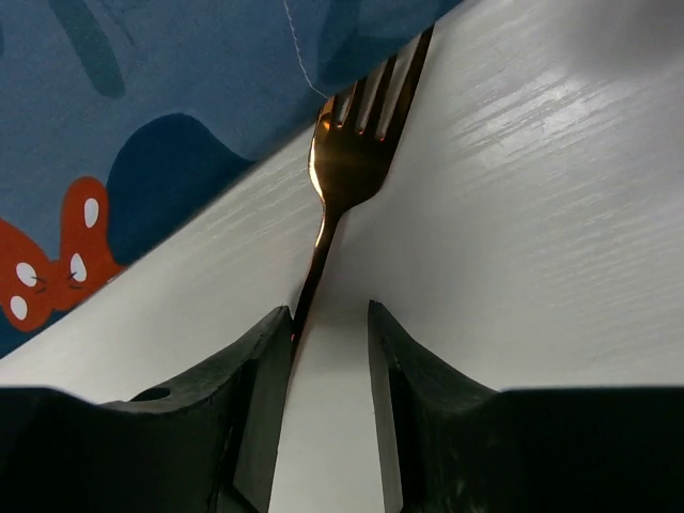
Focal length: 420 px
Q: Depth to the fork at pixel (344,160), please. I need it in meters. Answer in JSON.
A: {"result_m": 0.121}
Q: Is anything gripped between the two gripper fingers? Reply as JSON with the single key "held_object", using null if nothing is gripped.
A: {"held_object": null}
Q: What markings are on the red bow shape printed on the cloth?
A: The red bow has white oval spots on it.
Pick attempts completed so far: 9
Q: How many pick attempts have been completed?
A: 9 pick attempts have been completed.
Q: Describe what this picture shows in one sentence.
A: A shiny, dark copper-coloured fork lies on a white surface, with its tines by the edge of a blue printed cloth and two black gripper fingers over its handle end.
Q: What's the straight distance from the point at (300,374) over to the fork at pixel (344,160)? I need it in meters. Answer in JSON.
A: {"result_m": 0.089}
